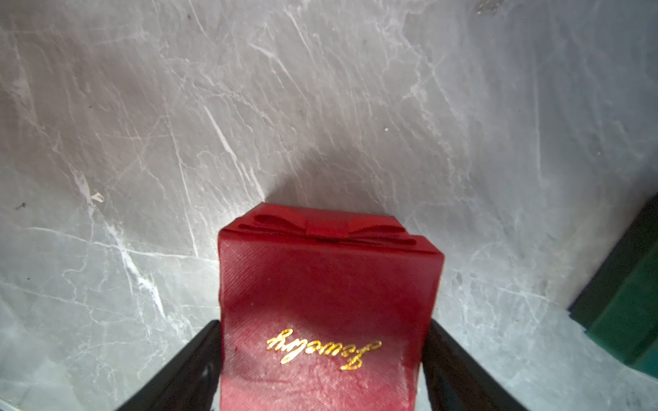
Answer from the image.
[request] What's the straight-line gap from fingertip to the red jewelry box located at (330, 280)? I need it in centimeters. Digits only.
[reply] 2.6
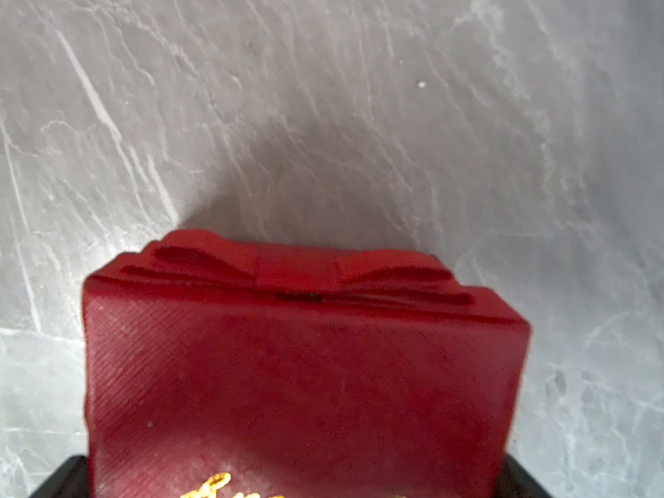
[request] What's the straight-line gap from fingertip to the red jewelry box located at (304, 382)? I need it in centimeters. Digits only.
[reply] 2.6
